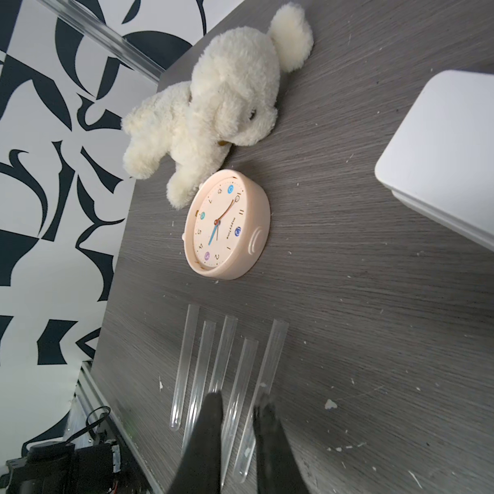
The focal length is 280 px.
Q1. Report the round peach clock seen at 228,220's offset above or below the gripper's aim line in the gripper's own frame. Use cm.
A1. down: 2.5

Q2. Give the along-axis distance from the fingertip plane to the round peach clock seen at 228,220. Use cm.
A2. 23.2

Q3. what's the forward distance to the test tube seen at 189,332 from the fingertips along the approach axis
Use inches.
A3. 9.0

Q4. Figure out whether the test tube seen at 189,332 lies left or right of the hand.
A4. left

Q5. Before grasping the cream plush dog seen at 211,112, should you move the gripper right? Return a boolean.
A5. False

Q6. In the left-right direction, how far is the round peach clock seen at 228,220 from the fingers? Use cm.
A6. left: 2.6

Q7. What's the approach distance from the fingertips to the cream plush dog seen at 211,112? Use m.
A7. 0.248

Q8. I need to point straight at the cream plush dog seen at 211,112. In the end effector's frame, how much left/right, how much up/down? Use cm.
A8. left: 4.1, then up: 7.8

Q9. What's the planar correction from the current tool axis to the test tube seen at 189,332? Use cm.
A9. left: 8.3, then down: 17.6

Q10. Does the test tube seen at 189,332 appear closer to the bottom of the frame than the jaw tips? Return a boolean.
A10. False

